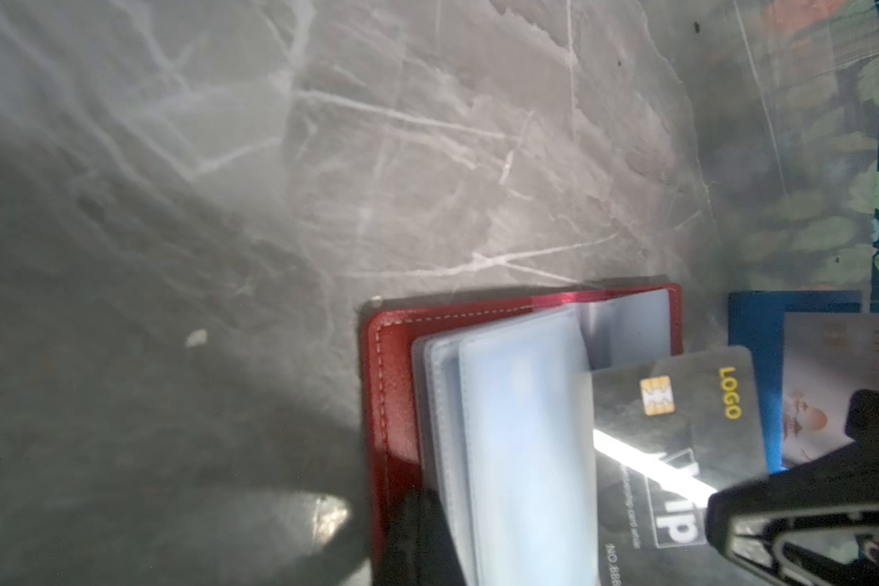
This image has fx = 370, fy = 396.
On which side of the pale card located at (839, 369), left or right as the camera sees it, should a brace go so it doesn't tip when the gripper pulls it sideways? Return JSON.
Answer:
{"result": "left"}
Scanning the photo from the right edge inward, does the pale sleeves located at (520, 454) show up earlier than the pale card located at (839, 369)? Return JSON.
Answer:
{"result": "no"}
